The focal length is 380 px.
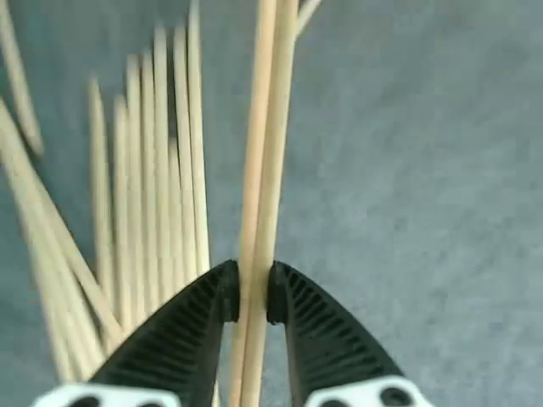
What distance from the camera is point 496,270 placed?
0.213 metres

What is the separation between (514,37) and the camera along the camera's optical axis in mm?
227

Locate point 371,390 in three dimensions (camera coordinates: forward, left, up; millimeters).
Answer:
(75, -18, -37)

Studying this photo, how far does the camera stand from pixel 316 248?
197 millimetres

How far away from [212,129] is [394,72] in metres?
0.105

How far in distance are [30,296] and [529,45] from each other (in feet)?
0.983

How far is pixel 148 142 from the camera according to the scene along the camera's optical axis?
0.187 meters

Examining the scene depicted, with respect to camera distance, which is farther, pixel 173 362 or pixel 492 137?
pixel 492 137

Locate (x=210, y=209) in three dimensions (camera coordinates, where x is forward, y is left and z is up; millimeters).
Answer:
(190, 35, -3)

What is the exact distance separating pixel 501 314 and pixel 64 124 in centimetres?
24.6

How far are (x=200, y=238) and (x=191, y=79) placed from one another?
7.9cm

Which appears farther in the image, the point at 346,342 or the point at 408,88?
the point at 408,88

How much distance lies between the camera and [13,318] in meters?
0.170

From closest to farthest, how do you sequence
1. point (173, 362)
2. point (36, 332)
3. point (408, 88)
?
point (173, 362) → point (36, 332) → point (408, 88)

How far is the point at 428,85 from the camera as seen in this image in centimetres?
21.6

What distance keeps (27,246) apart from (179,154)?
8.0 cm

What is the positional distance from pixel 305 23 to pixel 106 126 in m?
0.116

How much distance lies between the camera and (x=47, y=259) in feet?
0.573

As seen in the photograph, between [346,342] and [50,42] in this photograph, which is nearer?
[346,342]

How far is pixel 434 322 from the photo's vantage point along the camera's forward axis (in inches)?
7.98

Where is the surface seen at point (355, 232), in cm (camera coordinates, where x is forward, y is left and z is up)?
(20.1, -3.9, -1.5)

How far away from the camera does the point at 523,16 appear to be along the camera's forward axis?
0.228 meters

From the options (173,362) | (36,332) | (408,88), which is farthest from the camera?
(408,88)
